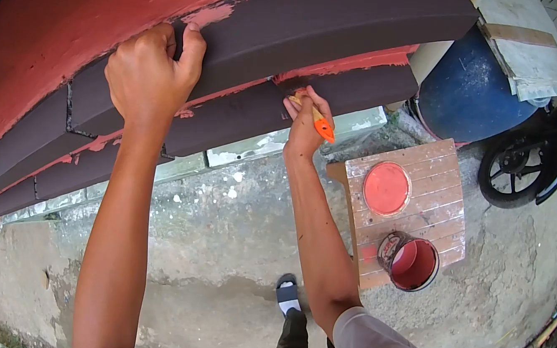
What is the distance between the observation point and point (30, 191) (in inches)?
24.22

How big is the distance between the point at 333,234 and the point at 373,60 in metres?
0.374

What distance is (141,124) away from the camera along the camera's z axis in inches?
9.33

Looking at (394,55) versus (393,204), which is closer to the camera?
(394,55)

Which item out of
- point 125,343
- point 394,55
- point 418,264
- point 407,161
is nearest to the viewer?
point 125,343

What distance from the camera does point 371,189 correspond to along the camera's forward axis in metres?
0.809

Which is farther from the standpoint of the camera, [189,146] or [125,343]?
[189,146]

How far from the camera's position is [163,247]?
4.510 ft

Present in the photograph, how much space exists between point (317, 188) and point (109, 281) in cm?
33.2

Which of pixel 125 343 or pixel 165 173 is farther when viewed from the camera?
pixel 165 173

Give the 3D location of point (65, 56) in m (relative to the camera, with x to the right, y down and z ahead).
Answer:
(-0.278, -0.163, 0.229)

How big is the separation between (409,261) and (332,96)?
604mm

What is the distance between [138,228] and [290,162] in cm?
28.2

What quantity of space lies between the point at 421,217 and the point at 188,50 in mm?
874

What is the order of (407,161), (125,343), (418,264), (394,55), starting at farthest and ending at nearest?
(407,161) > (418,264) > (394,55) > (125,343)

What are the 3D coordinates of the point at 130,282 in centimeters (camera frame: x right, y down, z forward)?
(-13.8, 10.8, 20.1)

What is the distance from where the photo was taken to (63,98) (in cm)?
28.5

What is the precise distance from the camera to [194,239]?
1339 millimetres

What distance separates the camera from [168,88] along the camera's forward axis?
0.763ft

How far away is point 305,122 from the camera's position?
1.423ft

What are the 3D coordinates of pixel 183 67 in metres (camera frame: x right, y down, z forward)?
(-0.090, -0.105, 0.225)

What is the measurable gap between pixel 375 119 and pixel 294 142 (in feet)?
1.489

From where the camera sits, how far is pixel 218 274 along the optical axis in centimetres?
132.4
